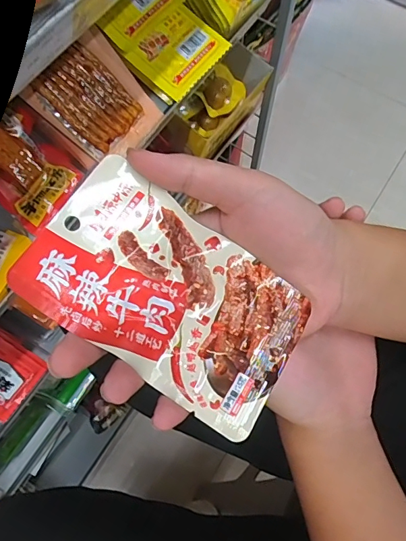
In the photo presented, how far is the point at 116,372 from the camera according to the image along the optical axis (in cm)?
19.9

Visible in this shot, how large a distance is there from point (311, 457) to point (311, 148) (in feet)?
3.485

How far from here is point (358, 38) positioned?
52.89 inches

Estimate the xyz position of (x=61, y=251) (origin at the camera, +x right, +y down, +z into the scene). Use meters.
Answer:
(-0.070, -0.010, 0.215)

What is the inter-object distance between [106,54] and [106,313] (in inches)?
10.73

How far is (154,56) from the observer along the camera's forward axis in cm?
41.3

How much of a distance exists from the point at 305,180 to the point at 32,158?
94.1cm

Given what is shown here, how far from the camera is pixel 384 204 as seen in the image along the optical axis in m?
1.174

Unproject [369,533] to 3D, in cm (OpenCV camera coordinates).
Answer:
(9.3, 14.8, 24.4)

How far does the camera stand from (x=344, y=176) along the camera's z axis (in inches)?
46.81

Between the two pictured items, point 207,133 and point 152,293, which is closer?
point 152,293

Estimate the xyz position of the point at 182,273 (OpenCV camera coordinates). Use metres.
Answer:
(-0.011, 0.002, 0.226)

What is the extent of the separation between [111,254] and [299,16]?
3.356ft

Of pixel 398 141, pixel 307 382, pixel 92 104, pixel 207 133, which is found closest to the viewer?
pixel 307 382

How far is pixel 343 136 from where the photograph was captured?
1.212 metres

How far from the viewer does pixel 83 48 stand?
0.365 meters

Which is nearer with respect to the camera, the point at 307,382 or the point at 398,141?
the point at 307,382

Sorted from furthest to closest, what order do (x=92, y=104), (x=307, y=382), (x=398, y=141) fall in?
(x=398, y=141) → (x=92, y=104) → (x=307, y=382)

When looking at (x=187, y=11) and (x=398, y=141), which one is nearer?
(x=187, y=11)

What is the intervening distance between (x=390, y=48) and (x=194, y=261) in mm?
1430

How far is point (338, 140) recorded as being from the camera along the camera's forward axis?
120.8 cm

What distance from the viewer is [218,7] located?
0.422 meters

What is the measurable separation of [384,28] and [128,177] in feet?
4.842
